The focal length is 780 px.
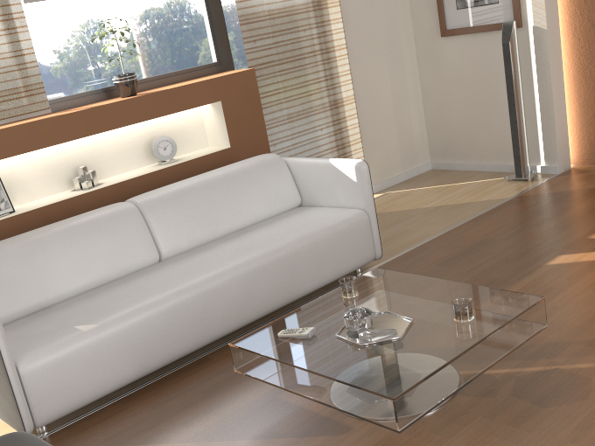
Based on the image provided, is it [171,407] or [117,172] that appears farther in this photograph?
[117,172]

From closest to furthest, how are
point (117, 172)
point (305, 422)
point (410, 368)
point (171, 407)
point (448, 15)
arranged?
point (410, 368)
point (305, 422)
point (171, 407)
point (117, 172)
point (448, 15)

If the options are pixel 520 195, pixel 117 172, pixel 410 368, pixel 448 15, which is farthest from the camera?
pixel 448 15

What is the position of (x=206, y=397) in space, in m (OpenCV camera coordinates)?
(-0.40, 0.76, 3.38)

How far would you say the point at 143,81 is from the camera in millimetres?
5117

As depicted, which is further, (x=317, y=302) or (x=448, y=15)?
(x=448, y=15)

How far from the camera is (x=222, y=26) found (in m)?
5.48

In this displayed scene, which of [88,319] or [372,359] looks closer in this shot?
[372,359]

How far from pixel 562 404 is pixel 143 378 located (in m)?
1.92

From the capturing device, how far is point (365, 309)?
3.08 meters

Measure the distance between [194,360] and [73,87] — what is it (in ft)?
6.72

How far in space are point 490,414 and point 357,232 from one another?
1.72 m

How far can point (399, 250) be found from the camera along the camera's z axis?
4819 millimetres

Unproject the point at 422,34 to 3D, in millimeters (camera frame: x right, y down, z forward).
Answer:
(1027, -1551, 6424)

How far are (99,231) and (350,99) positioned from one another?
2675 mm

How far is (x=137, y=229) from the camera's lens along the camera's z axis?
13.6 ft

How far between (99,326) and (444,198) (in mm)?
3146

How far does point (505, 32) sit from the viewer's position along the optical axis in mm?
5625

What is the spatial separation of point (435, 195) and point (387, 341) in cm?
317

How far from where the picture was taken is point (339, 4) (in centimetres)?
588

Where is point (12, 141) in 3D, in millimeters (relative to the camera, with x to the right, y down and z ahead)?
(-1558, -447, 4257)

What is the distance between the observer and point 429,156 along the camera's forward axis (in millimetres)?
6763

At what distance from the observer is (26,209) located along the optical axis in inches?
173
